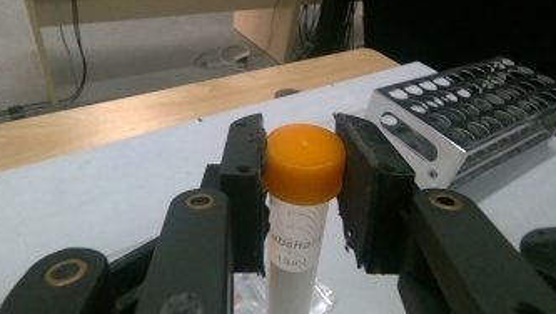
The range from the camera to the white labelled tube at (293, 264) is 11.9 cm.
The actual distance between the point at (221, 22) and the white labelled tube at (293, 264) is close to 249.1 cm.
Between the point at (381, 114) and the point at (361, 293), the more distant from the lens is the point at (381, 114).
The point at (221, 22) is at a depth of 239.2 cm.
